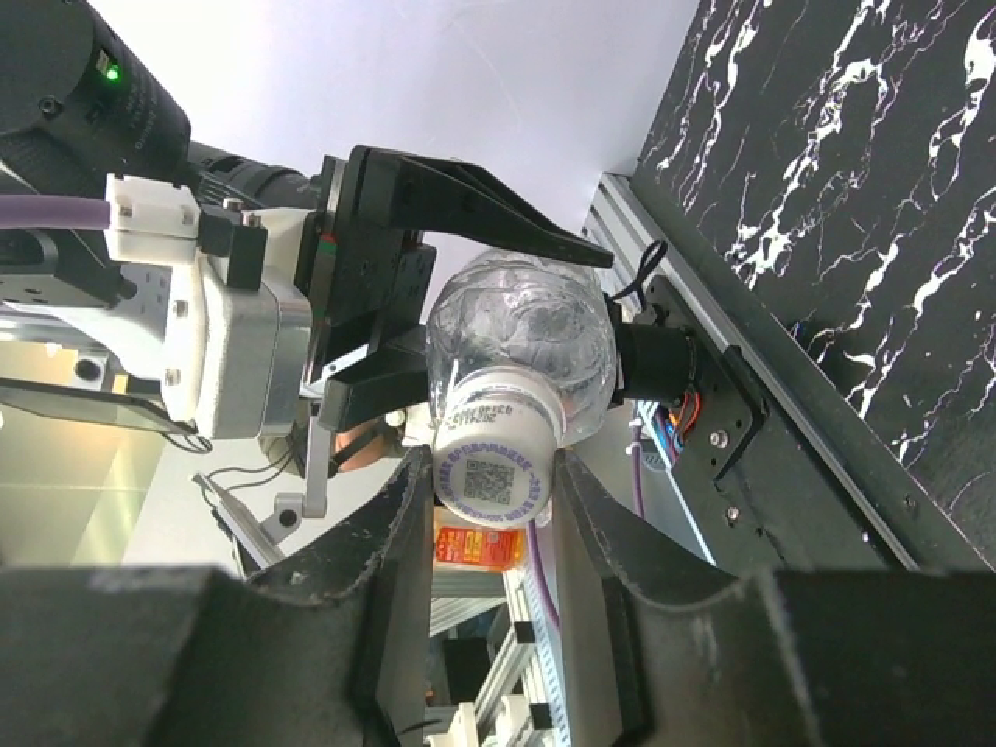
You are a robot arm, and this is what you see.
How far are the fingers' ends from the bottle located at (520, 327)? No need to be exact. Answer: About 44mm
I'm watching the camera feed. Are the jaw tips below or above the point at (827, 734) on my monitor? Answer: Above
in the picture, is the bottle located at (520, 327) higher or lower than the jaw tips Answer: Higher
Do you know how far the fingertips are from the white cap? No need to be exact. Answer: About 16mm
